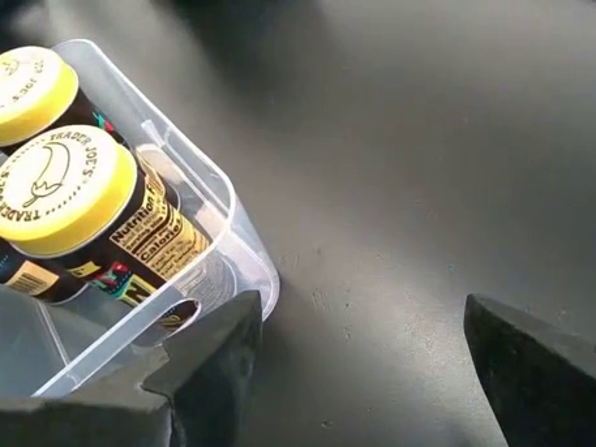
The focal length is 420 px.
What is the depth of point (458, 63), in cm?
28.7
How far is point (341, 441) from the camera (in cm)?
18.9
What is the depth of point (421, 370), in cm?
19.6
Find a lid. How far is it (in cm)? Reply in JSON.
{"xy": [64, 183], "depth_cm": 14.0}
